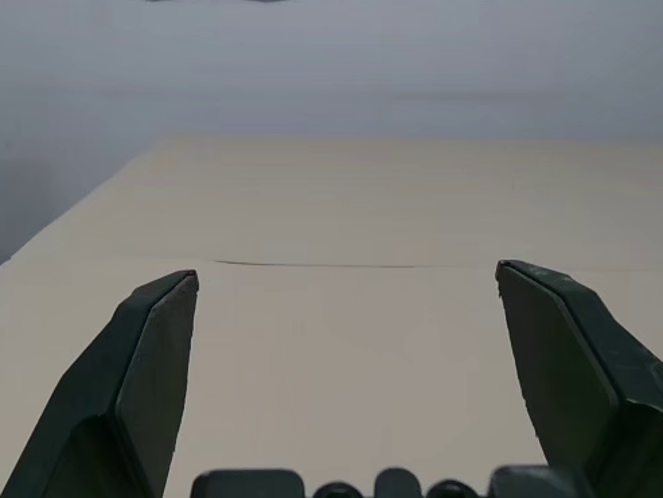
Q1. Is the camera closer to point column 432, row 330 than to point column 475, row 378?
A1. no

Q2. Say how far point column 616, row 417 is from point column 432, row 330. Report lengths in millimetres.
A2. Point column 616, row 417 and point column 432, row 330 are 288 millimetres apart.

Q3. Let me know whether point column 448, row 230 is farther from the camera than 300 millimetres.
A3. yes

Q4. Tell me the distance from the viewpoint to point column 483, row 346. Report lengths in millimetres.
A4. The distance between the lens and point column 483, row 346 is 348 millimetres.

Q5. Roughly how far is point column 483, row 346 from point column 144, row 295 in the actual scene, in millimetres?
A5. Between point column 483, row 346 and point column 144, row 295, the distance is 285 millimetres.

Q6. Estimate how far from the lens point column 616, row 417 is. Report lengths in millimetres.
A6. The distance from the camera to point column 616, row 417 is 78 millimetres.

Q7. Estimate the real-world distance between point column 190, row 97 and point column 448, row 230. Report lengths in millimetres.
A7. The estimated distance from point column 448, row 230 to point column 190, row 97 is 770 millimetres.

